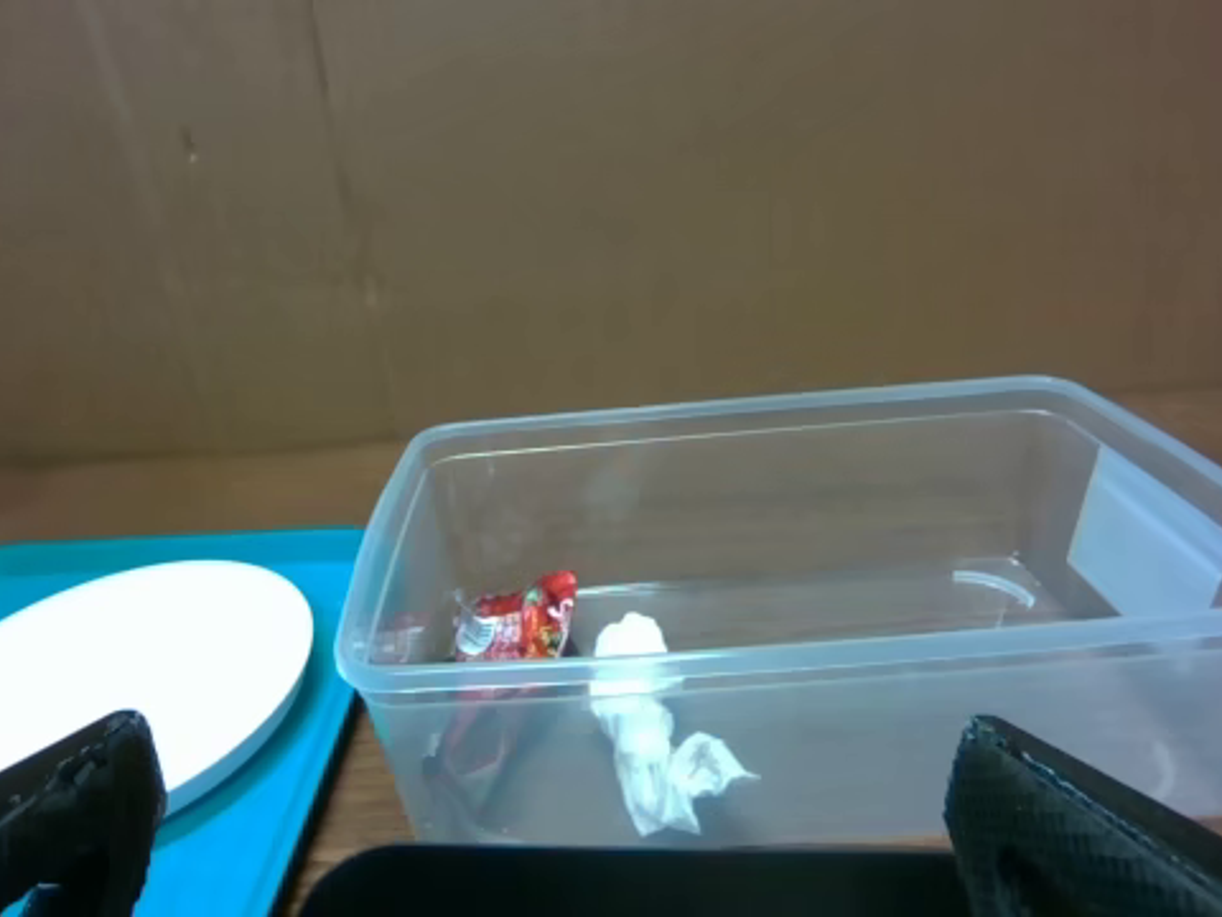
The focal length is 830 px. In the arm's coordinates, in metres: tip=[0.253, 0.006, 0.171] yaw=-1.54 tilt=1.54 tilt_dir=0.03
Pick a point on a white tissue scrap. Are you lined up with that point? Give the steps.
White tissue scrap: pixel (668, 775)
Spot straight below the gripper: below the picture
Offset right in the picture ≈ 0.025 m
Offset up in the picture ≈ 0.133 m
Picture right, in the arm's axes = (cos(yaw), sin(yaw)) = (cos(-1.54), sin(-1.54)) = (0.031, -1.000)
Picture up, in the arm's axes = (-sin(yaw), cos(yaw)) = (1.000, 0.031)
Move = offset right × picture right + offset up × picture up = 0.025 × (0.031, -1.000) + 0.133 × (1.000, 0.031) = (0.134, -0.021) m
Goal = tip + move = (0.253, 0.006) + (0.134, -0.021) = (0.387, -0.015) m
Distance to move = √(0.134² + (-0.021)²) = 0.136 m
Lined up (within 0.02 m)? 0.136 ≥ 0.02, so no
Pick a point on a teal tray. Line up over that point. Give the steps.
Teal tray: pixel (227, 844)
Spot straight below the gripper: below the picture
Offset right in the picture ≈ -0.143 m
Offset up in the picture ≈ 0.145 m
Picture right, in the arm's axes = (cos(yaw), sin(yaw)) = (cos(-1.54), sin(-1.54)) = (0.031, -1.000)
Picture up, in the arm's axes = (-sin(yaw), cos(yaw)) = (1.000, 0.031)
Move = offset right × picture right + offset up × picture up = -0.143 × (0.031, -1.000) + 0.145 × (1.000, 0.031) = (0.141, 0.147) m
Goal = tip + move = (0.253, 0.006) + (0.141, 0.147) = (0.394, 0.153) m
Distance to move = √(0.141² + 0.147²) = 0.204 m
Lined up to begin with (within 0.02 m)? 0.204 ≥ 0.02, so no
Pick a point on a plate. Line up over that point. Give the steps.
Plate: pixel (176, 640)
Spot straight below the gripper: below the picture
Offset right in the picture ≈ -0.212 m
Offset up in the picture ≈ 0.268 m
Picture right, in the arm's axes = (cos(yaw), sin(yaw)) = (cos(-1.54), sin(-1.54)) = (0.031, -1.000)
Picture up, in the arm's axes = (-sin(yaw), cos(yaw)) = (1.000, 0.031)
Move = offset right × picture right + offset up × picture up = -0.212 × (0.031, -1.000) + 0.268 × (1.000, 0.031) = (0.261, 0.220) m
Goal = tip + move = (0.253, 0.006) + (0.261, 0.220) = (0.514, 0.226) m
Distance to move = √(0.261² + 0.220²) = 0.341 m
Lined up to begin with (within 0.02 m)? 0.341 ≥ 0.02, so no
